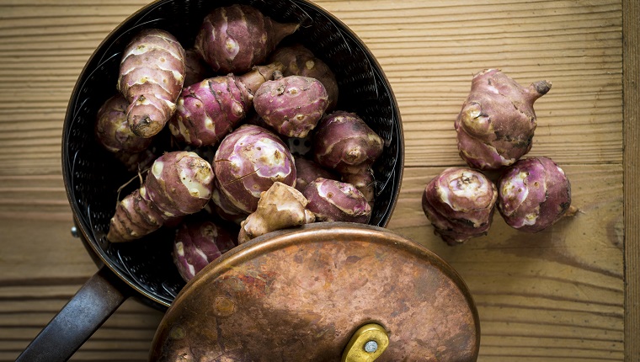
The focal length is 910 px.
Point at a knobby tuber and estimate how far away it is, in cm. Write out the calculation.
Location: (216, 105)
Edge pixels: (173, 135), (279, 63)
Apparent span = √((279 − 173)² + (135 − 63)²) = 128 px
Physical span ≈ 8.3 cm
Distance from the camera = focal length × physical span ÷ apparent span = 910 × 8.3 ÷ 128 = 59.0 cm
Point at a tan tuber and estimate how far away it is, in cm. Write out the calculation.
Location: (276, 212)
Edge pixels: (237, 236), (304, 197)
Apparent span = √((304 − 237)² + (236 − 197)²) = 78 px
Physical span ≈ 4.5 cm
Distance from the camera = focal length × physical span ÷ apparent span = 910 × 4.5 ÷ 78 = 52.5 cm
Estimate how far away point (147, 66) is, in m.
0.572
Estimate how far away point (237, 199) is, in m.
0.578
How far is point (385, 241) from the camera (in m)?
0.505
